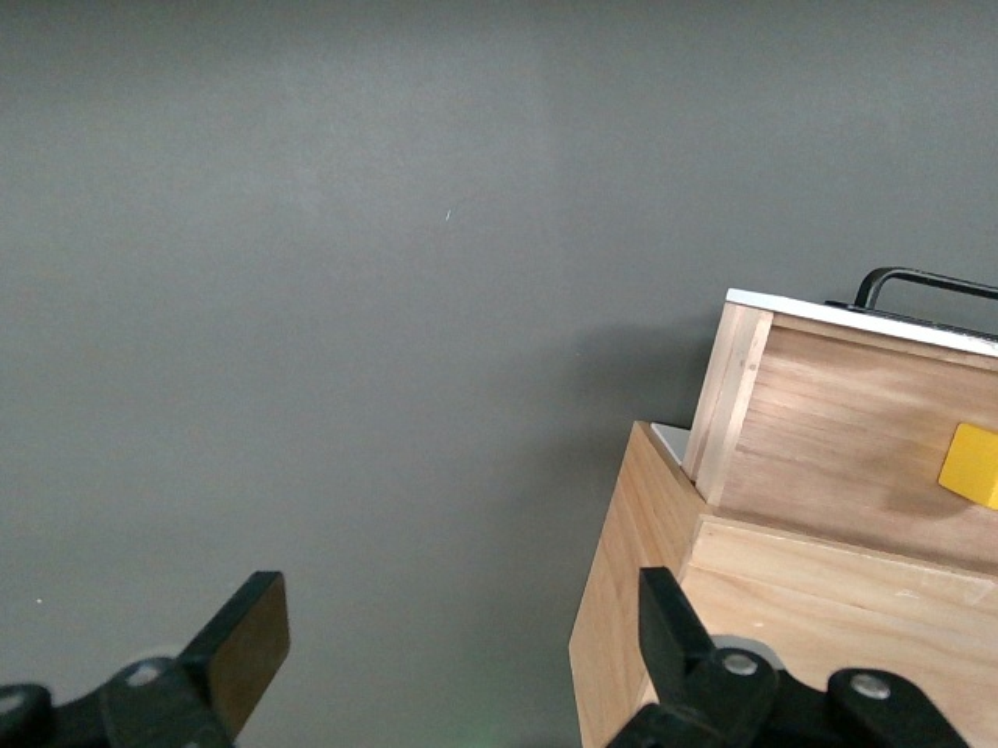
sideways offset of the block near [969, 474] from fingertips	35 cm to the right.
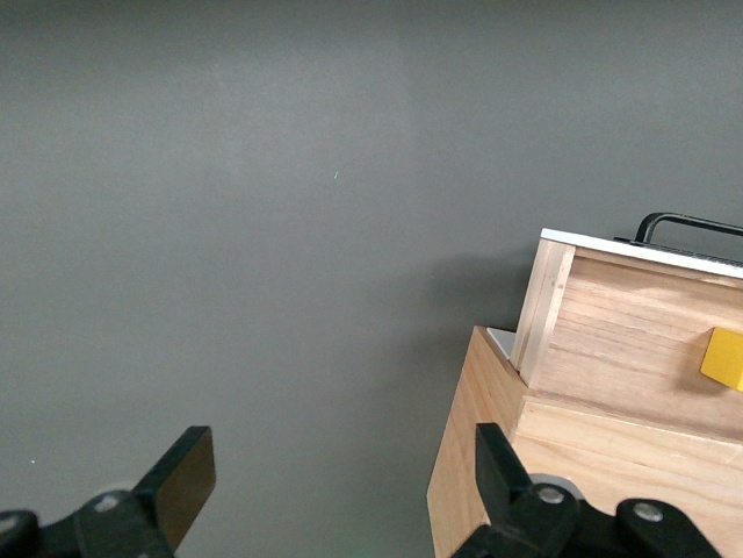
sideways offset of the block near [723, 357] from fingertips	35 cm to the right.
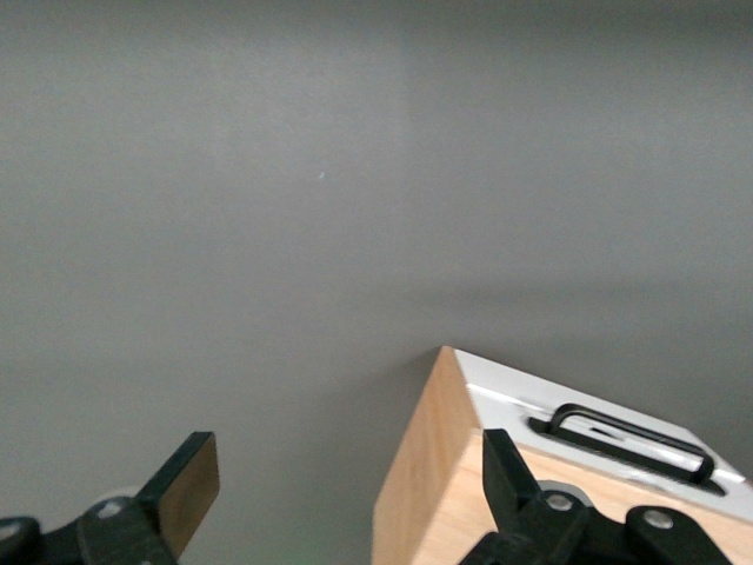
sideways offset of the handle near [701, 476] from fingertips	32 cm to the right.
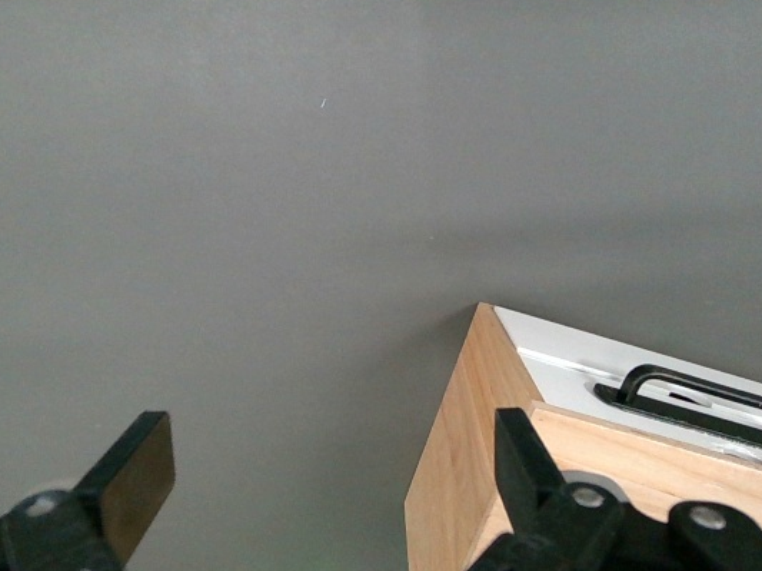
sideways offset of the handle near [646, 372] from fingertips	22 cm to the right.
